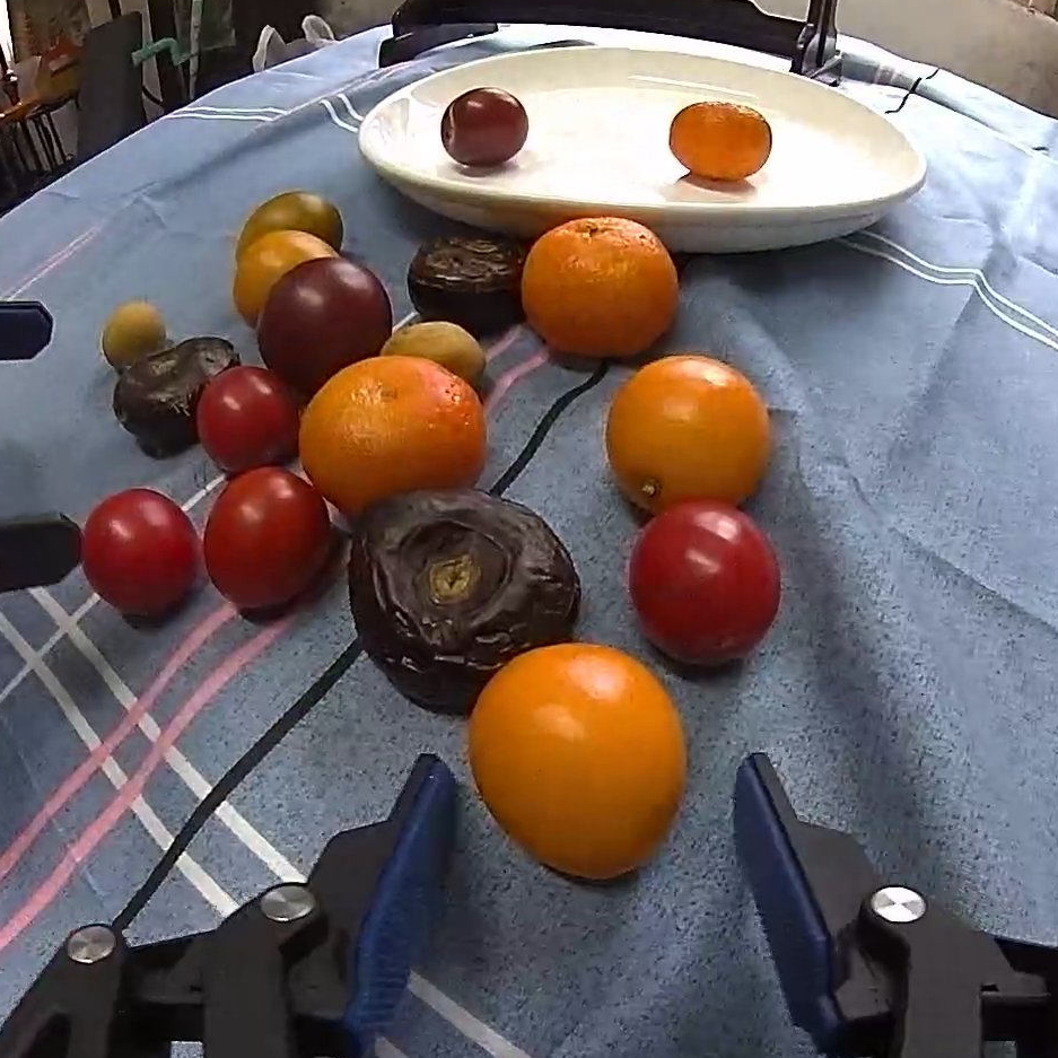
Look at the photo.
How wide should I open the fingers to get around the orange? No need to be exact.
approx. 38 millimeters

Need the farther of the red tomato and the white oval plate from the camera.
the white oval plate

Need the farther of the dark red plum and the orange from the camera.
the dark red plum

How far apart, point to point, are the dark red plum at pixel (x=486, y=127) and the white oval plate at pixel (x=864, y=166)? No need to be exact.
approx. 175 millimeters

Tell me how far into the scene the small mandarin sits, measured from the camera. No need to be exact.
approx. 236 millimeters

